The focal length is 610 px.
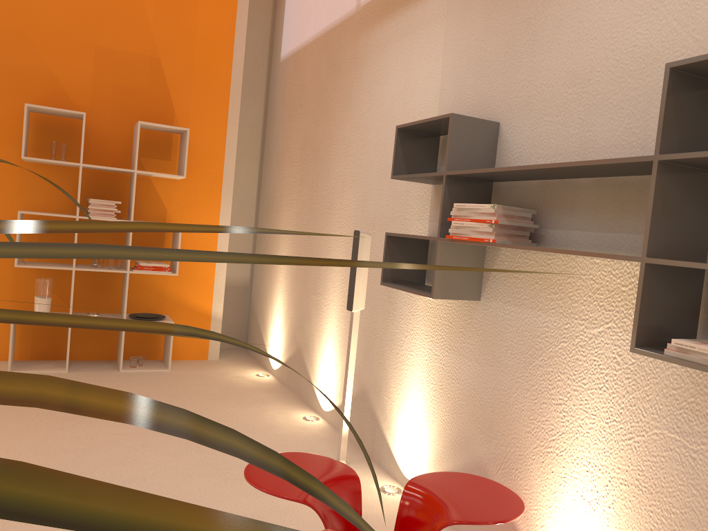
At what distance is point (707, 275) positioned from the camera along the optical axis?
177 cm

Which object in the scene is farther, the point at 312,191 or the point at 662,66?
the point at 312,191

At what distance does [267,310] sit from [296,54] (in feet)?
7.37

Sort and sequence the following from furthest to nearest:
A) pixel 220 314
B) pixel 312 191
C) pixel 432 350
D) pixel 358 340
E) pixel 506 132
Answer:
pixel 220 314 > pixel 312 191 > pixel 358 340 > pixel 432 350 > pixel 506 132

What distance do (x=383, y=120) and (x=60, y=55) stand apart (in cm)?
289

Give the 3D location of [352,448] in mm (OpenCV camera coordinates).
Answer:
(-6, 1108, 3713)

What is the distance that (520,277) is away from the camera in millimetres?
2501

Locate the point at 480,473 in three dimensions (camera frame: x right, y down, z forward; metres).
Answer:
(0.55, 0.90, 2.65)

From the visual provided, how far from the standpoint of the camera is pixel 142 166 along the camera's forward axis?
5.22 metres

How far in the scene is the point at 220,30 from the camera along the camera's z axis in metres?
5.38

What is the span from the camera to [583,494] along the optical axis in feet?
7.00

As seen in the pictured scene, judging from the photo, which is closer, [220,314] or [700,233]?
[700,233]

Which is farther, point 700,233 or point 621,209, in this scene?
point 621,209

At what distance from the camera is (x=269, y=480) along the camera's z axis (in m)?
2.07

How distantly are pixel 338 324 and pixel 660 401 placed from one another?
8.06 ft

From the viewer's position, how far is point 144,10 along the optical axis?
16.8ft

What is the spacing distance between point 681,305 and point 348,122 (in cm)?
282

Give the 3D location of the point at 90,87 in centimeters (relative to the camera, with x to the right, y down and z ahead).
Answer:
(-214, -145, 499)

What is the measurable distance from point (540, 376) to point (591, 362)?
264 mm

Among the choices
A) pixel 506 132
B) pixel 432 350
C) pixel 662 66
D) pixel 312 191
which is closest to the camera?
pixel 662 66

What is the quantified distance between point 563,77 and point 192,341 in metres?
4.16

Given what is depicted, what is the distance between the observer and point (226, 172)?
217 inches

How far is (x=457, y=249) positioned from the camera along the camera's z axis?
2.65 metres
